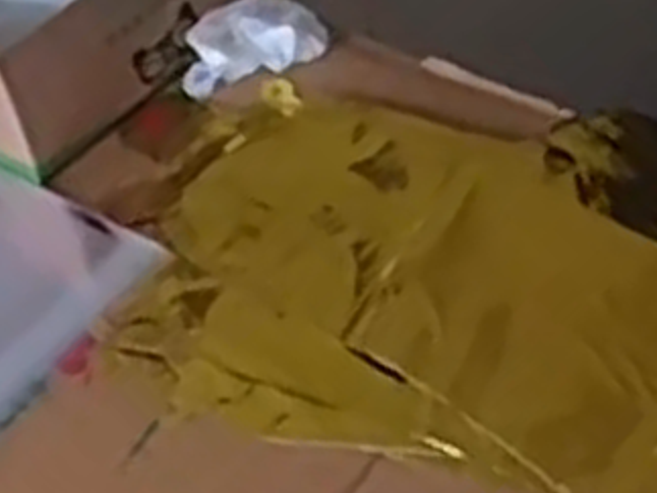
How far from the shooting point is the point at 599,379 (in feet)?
1.97

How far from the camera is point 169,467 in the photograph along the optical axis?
0.60 meters

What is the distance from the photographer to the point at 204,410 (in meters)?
0.62

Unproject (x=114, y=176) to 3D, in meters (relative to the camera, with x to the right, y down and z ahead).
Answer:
(-0.094, -0.031, 0.720)

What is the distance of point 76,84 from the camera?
2.345ft

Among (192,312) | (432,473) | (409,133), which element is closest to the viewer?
(432,473)

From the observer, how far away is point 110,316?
2.185 ft

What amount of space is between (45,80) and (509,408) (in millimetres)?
252

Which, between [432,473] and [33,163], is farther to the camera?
[33,163]

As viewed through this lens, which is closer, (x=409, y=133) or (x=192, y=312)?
(x=192, y=312)

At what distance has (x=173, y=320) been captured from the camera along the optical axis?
2.163ft

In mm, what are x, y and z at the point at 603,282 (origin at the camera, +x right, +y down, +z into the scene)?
(111, 14, 638)

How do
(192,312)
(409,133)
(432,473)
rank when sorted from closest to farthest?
1. (432,473)
2. (192,312)
3. (409,133)

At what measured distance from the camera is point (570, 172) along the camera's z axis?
0.69 meters

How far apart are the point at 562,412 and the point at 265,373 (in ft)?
0.39

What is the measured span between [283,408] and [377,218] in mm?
105

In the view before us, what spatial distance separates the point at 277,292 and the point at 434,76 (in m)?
0.15

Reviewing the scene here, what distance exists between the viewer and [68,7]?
2.329 feet

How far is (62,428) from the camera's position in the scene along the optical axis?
2.048 ft

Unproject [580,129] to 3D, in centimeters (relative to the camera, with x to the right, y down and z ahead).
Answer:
(11.3, -5.3, 71.0)

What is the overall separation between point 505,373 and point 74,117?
23.3 centimetres

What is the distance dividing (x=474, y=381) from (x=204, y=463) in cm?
10.6
